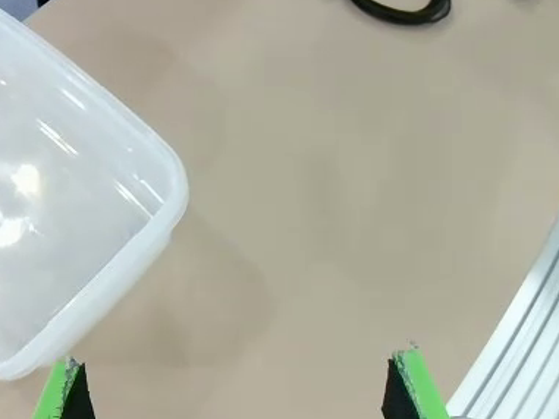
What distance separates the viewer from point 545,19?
2.111 feet

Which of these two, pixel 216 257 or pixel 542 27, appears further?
pixel 542 27

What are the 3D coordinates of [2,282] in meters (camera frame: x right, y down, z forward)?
(-0.245, 0.063, 0.422)

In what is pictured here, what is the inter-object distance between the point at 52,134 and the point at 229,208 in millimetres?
191

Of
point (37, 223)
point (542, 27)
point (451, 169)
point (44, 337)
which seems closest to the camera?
point (44, 337)

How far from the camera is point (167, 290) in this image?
0.444 meters

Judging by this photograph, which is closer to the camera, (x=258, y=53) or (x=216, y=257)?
(x=216, y=257)

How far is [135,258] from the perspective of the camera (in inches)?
13.37

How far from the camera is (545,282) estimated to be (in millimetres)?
658

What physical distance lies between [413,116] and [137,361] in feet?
1.201

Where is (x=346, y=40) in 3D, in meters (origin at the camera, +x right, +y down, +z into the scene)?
(0.077, -0.191, 0.575)

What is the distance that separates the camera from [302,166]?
506mm

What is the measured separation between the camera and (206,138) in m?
0.506

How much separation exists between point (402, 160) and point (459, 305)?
153 millimetres

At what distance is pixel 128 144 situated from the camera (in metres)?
0.391

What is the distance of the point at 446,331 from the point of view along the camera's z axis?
45.8cm

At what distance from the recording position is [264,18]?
0.575 meters

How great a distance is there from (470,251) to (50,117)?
42.7cm

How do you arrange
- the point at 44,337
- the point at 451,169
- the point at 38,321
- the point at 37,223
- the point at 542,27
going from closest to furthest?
the point at 44,337 < the point at 38,321 < the point at 37,223 < the point at 451,169 < the point at 542,27

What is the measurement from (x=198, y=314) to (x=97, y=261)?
101mm

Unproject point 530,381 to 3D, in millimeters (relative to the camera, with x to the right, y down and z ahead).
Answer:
(324, 214, 602)

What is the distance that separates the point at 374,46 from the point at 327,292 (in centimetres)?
29.1

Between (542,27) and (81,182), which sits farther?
(542,27)
